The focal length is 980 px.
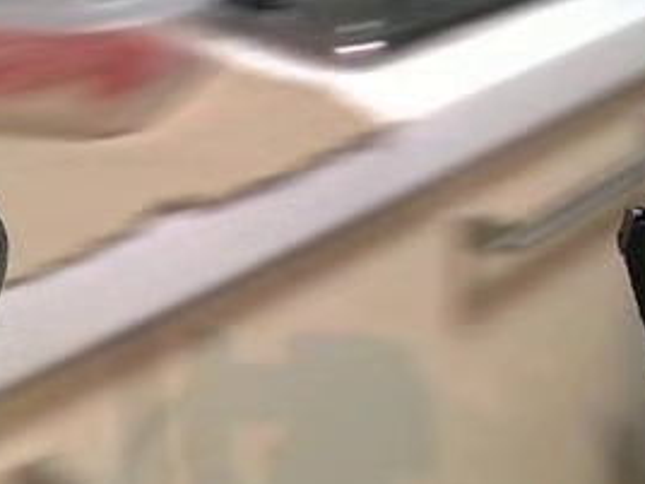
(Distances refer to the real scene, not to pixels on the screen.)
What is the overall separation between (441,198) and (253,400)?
125 mm

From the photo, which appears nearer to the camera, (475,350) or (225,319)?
(225,319)

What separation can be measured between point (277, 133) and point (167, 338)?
0.090 m

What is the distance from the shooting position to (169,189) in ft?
1.106

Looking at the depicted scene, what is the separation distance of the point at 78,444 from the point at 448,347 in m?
0.215

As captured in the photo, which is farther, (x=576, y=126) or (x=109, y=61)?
(x=576, y=126)

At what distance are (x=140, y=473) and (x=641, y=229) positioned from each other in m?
0.305

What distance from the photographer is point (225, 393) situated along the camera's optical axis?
0.395 m

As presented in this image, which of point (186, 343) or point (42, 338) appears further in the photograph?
point (186, 343)

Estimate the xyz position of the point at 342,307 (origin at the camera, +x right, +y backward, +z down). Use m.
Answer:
(0.008, -0.430, 0.027)

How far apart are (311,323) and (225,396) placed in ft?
0.160

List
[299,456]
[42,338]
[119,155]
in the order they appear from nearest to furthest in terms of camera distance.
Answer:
[42,338] → [119,155] → [299,456]

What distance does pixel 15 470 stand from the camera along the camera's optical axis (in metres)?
0.330

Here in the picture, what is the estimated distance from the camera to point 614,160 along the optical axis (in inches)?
22.10

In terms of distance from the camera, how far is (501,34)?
48.8 cm

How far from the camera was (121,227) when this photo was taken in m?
0.312

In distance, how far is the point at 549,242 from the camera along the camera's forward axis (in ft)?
1.777

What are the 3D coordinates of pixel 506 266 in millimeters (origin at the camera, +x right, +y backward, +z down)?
(92, -516, 11)

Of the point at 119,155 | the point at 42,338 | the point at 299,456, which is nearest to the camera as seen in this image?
the point at 42,338

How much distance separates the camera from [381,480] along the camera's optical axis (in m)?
0.503

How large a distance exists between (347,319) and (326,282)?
0.028m

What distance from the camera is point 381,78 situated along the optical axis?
0.437m

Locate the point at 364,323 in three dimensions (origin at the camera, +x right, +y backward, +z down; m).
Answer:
(0.018, -0.445, 0.035)
